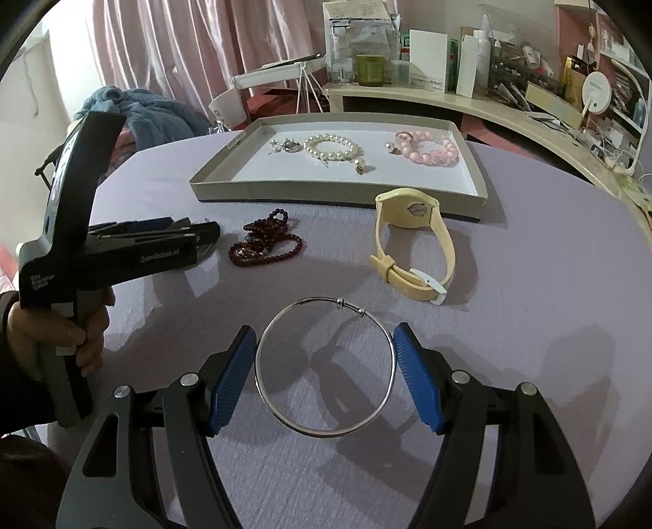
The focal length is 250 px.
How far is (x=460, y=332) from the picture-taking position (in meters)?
0.14

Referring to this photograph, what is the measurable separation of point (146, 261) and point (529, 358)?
246 millimetres

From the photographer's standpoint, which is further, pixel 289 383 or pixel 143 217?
pixel 143 217

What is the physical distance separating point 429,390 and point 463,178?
0.790 ft

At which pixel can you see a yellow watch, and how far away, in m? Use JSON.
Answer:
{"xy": [412, 244], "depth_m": 0.185}

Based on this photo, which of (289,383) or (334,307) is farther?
(334,307)

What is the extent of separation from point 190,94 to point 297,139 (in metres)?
1.06

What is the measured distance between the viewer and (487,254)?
0.17 metres

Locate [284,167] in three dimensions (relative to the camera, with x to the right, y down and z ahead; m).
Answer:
(-0.048, -0.114, 0.277)

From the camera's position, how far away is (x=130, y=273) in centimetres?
11.3

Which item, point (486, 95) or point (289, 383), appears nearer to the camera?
point (289, 383)

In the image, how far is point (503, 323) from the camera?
0.13 metres

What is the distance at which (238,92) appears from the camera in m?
0.55

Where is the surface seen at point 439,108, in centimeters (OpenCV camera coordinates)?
(32.1, -44.1, 55.3)

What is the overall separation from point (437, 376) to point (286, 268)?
0.13m

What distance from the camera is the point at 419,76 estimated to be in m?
0.52

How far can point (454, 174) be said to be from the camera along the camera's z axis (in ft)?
0.78

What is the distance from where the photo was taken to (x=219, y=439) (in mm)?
111

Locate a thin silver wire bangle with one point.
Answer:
(326, 366)
